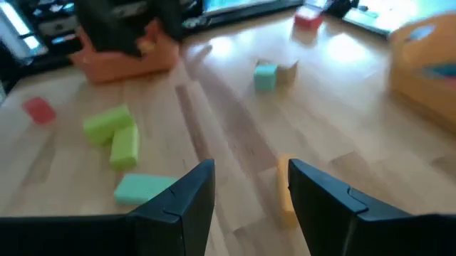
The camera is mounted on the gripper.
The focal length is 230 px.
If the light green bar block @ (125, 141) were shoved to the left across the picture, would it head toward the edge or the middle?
The edge
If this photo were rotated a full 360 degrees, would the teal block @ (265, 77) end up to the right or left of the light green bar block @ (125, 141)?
Right
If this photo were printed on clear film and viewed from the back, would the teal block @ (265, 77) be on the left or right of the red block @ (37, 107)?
Left
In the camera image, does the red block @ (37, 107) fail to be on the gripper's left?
No
